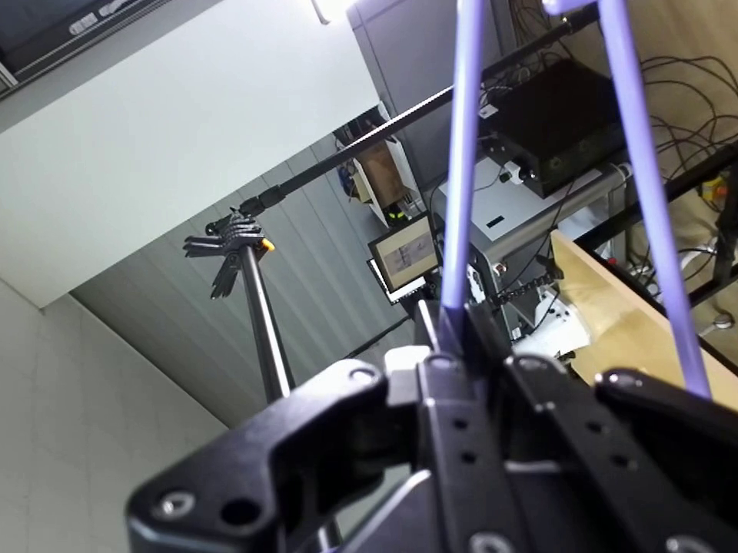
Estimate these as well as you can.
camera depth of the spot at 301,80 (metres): 2.61
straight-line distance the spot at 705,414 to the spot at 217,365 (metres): 4.27
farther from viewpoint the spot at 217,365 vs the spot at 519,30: spot at 217,365
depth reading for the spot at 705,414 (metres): 0.11
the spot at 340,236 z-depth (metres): 3.81
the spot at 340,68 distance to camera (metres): 2.64
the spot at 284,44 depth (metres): 2.48
